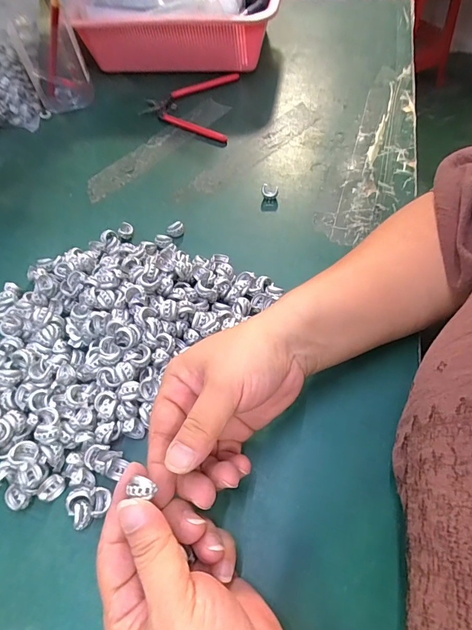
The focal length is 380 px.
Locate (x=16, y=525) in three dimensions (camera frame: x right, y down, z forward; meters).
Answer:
(-0.152, 0.145, 0.266)

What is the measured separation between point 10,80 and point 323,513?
2.042 feet

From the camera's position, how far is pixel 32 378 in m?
0.306

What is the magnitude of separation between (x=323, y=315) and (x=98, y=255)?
24.5 centimetres

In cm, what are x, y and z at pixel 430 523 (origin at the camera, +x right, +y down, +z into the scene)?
(9.3, 9.9, 18.3)

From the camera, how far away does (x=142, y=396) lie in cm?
29.0

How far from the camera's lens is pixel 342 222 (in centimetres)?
39.7

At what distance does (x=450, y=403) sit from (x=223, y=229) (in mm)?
274

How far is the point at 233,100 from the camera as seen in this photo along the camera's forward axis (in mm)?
533

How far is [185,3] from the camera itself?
496 millimetres

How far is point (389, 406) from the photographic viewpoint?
11.52 inches

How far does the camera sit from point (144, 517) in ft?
0.625

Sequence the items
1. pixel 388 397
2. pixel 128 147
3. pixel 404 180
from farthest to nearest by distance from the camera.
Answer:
1. pixel 128 147
2. pixel 404 180
3. pixel 388 397

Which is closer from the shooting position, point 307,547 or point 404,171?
point 307,547

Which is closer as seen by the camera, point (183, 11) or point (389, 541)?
point (389, 541)

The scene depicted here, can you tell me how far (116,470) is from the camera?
276 millimetres

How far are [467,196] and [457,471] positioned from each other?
18.4 centimetres

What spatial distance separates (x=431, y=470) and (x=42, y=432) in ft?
0.812

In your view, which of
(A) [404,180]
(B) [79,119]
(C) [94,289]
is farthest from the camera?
(B) [79,119]

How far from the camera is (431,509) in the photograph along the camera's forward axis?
0.606ft

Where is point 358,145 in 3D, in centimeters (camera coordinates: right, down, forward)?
(14.8, -20.5, 46.7)

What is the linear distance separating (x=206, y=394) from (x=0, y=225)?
0.360m

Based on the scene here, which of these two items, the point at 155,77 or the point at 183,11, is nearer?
the point at 183,11
